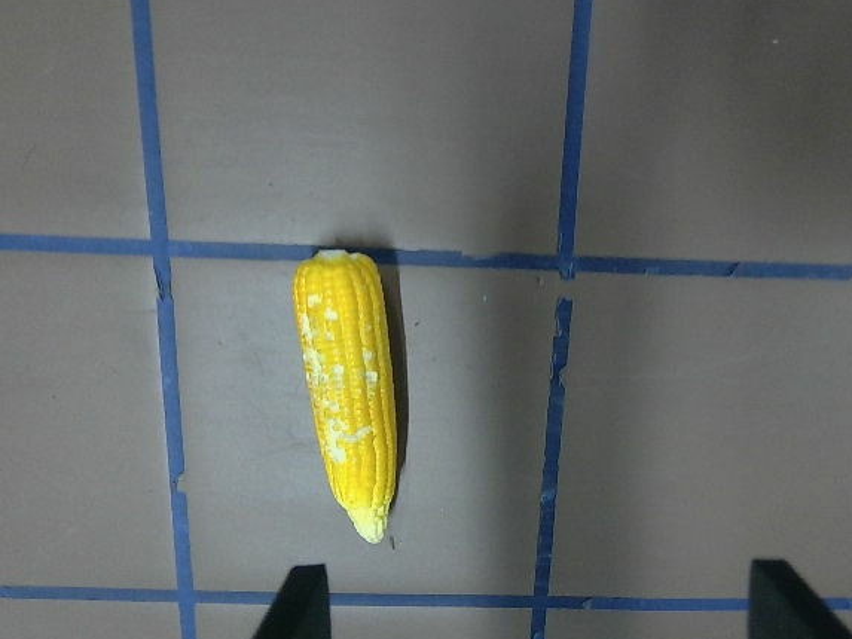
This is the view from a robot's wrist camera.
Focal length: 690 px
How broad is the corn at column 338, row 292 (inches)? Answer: 1.8 in.
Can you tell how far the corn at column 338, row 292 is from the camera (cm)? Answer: 36.9 cm.
